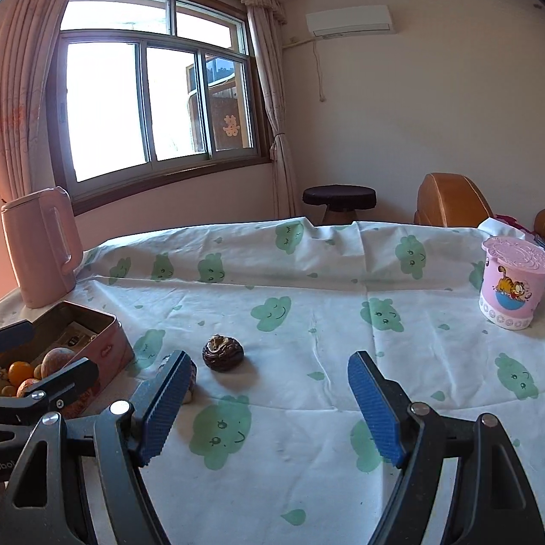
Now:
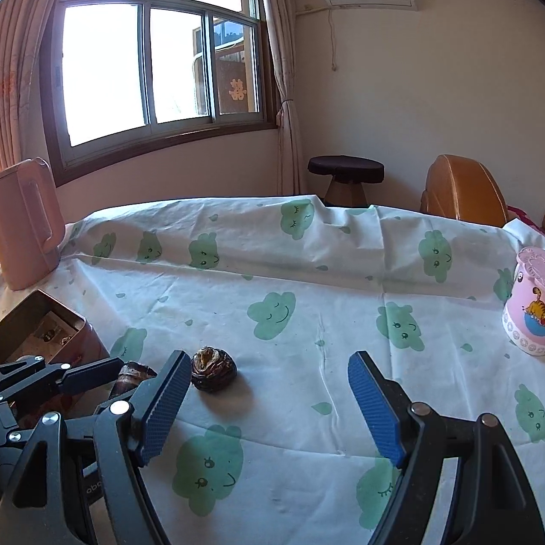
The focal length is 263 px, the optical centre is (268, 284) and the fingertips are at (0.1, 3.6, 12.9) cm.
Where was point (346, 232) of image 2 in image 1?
[331, 244]
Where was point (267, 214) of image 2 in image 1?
[264, 235]
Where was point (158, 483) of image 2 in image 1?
[177, 444]
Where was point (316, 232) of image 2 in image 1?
[306, 246]
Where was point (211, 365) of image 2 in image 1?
[223, 347]
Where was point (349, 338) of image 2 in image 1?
[338, 327]
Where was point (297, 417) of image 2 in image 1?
[295, 384]
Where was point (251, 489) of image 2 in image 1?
[258, 443]
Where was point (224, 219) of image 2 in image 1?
[228, 241]
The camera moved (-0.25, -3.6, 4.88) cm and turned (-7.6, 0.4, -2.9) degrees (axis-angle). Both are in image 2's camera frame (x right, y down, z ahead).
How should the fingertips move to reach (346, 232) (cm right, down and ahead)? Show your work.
Match in image 1: (331, 244)
Lens distortion: small
With the camera's turn undone = (331, 244) rotated by (7.6, -0.4, 2.9) degrees = (334, 211)
Disparity in y = 211 - 232 = -21 px
Pixels from centre = 211 - 284 = -73 px
Depth = (focal length * move down - pixels from centre * move ahead) / disparity = (263 * (-3.6) - (-73) * 4.88) / (-21) = (-946.8 - (-356.24)) / (-21) = -590.56 / (-21) = 28.1 cm
Right of the camera ~ 8.7 cm
Down from the camera ~ -5.9 cm
Offset = (right, down, depth) - fingertips = (8.7, -5.9, 28.1) - (0.1, 3.6, 12.9) = (8.6, -9.5, 15.2) cm
Between the fingers? no
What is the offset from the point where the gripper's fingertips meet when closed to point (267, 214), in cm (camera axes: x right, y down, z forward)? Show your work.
Match in image 1: (264, 235)
Lens distortion: small
With the camera's turn undone = (264, 235) rotated by (7.6, -0.4, 2.9) degrees = (265, 198)
Disparity in y = 198 - 214 = -16 px
Pixels from centre = 198 - 284 = -86 px
Depth = (focal length * move down - pixels from centre * move ahead) / disparity = (263 * (-3.6) - (-86) * 4.88) / (-16) = (-946.8 - (-419.68)) / (-16) = -527.12 / (-16) = 32.9 cm
Right of the camera ~ -0.1 cm
Down from the camera ~ -9.0 cm
Offset = (right, down, depth) - fingertips = (-0.1, -9.0, 32.9) - (0.1, 3.6, 12.9) = (-0.2, -12.6, 20.0) cm
Between the fingers? no
